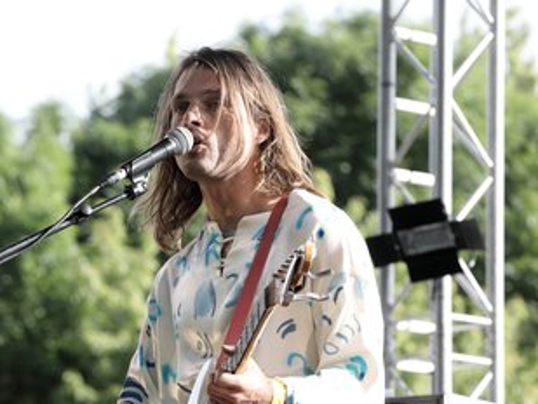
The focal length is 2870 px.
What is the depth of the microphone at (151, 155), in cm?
558.7
